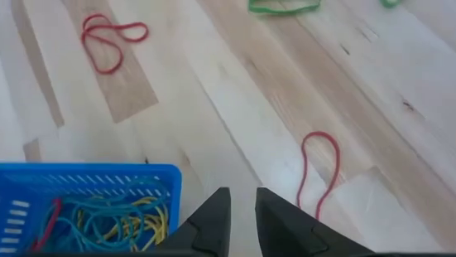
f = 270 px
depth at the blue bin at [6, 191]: 20.3 cm
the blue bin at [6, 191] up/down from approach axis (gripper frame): down: 4.5 cm
